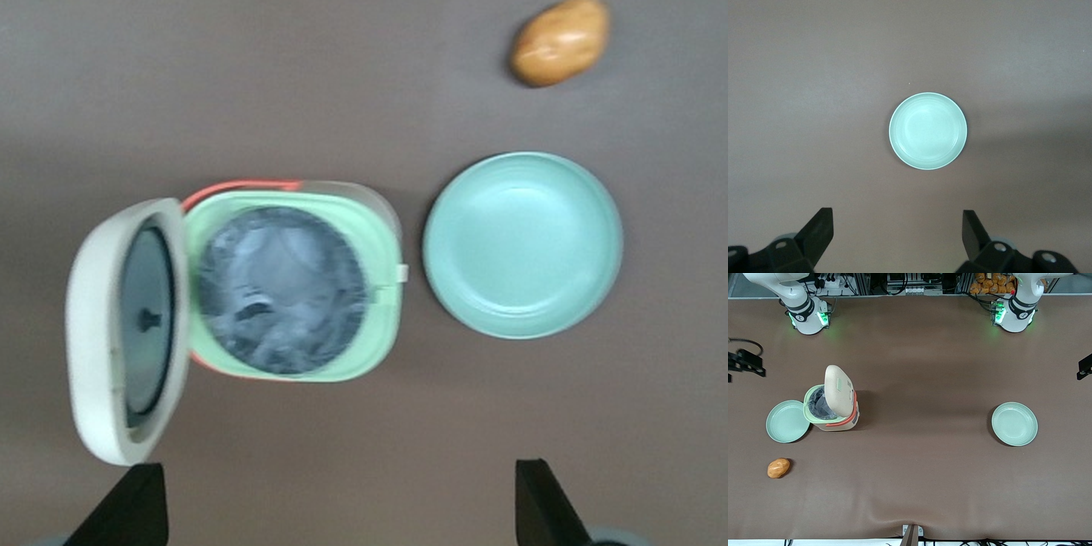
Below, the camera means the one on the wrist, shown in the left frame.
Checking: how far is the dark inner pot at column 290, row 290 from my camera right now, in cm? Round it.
47 cm.
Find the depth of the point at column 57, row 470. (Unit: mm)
759 mm.
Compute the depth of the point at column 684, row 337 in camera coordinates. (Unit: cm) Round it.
64 cm.
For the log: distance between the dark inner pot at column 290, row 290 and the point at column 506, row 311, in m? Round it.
0.27 m.
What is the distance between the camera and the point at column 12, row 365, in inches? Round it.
29 in.
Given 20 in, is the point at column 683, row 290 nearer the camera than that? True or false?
False.
